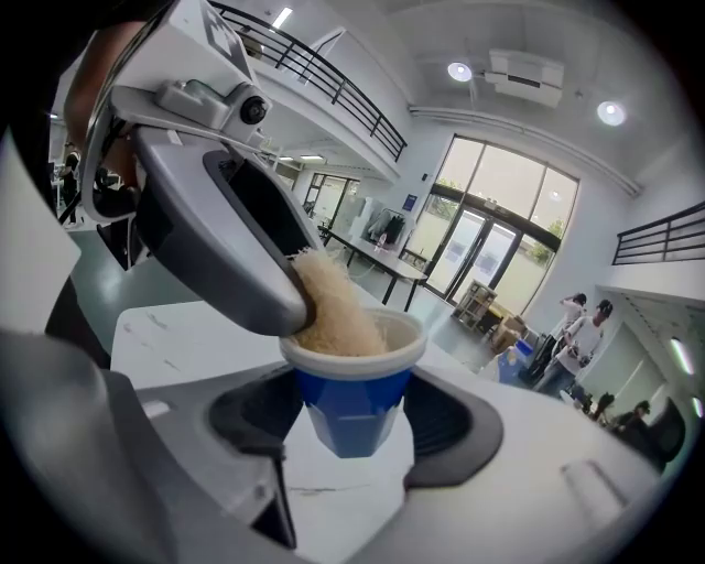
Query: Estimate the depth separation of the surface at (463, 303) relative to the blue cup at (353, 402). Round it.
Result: Close to 3.0 m.
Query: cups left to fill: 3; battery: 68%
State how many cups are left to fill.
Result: 3 cups
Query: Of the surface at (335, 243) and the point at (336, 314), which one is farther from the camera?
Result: The surface at (335, 243), I'd say.
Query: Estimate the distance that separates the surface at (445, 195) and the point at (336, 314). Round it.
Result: Estimated: 4.6 m.
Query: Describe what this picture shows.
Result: A wide-angle view shows a gripper around a blue and white cup with pale, stringy material in it, next to another grey gripper, in a bright room with glass doors and people in the background.
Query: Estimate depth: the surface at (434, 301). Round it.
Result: Maybe 3.5 m.
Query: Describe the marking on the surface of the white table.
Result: The white table has thin grey streaks, like veins in marble.
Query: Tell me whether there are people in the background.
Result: Yes, there are.
